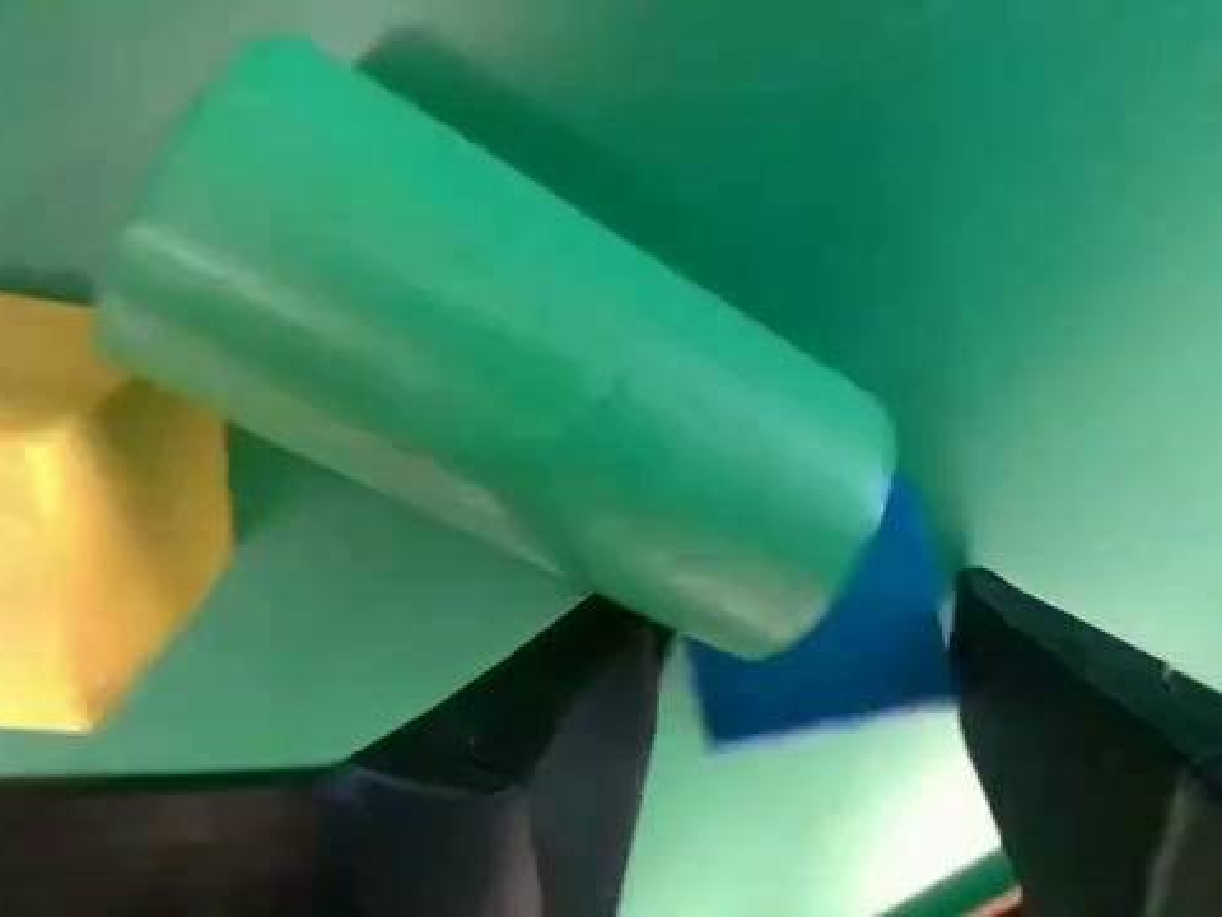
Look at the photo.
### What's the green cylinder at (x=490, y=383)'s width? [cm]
3.0 centimeters

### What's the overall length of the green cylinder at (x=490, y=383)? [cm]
6.2 centimeters

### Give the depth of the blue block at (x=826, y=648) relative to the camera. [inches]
3.8 inches

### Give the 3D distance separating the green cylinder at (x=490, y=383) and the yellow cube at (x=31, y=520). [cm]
3.7 centimeters

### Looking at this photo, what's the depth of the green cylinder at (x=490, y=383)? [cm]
6.5 centimeters

